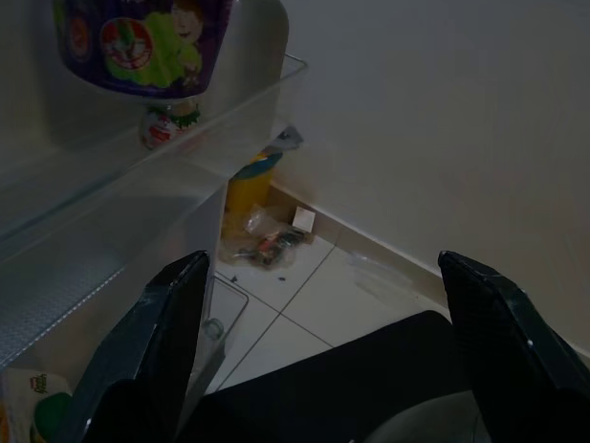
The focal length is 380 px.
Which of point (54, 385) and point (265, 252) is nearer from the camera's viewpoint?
point (54, 385)

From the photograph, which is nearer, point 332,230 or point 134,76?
point 134,76

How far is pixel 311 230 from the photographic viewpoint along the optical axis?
117.3cm

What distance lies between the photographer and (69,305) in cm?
16.7

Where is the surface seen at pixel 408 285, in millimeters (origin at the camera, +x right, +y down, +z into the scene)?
(349, 197, 1179)

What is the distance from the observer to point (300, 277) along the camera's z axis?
1.106 meters

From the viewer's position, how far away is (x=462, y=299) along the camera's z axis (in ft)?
0.316

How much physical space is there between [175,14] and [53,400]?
1.016 ft

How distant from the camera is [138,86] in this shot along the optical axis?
0.187 metres

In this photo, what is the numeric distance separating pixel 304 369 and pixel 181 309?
887mm

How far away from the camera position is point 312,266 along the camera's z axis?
3.770ft

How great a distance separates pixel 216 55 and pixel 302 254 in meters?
0.980

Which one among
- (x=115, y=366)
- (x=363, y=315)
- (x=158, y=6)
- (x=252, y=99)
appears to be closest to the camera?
(x=115, y=366)

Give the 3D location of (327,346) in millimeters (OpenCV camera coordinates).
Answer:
(81, 315, 965)

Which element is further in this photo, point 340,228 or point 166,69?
point 340,228

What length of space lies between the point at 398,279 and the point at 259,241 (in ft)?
1.452

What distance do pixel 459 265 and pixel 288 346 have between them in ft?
2.918

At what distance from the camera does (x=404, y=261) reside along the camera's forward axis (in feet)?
3.833

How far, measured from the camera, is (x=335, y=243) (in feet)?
4.052

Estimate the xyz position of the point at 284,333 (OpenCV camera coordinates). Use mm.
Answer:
(-27, 280, 963)

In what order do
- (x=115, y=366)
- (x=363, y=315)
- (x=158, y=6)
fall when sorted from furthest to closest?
1. (x=363, y=315)
2. (x=158, y=6)
3. (x=115, y=366)

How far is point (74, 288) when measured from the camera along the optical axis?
0.167 meters

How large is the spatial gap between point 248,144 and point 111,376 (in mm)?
240
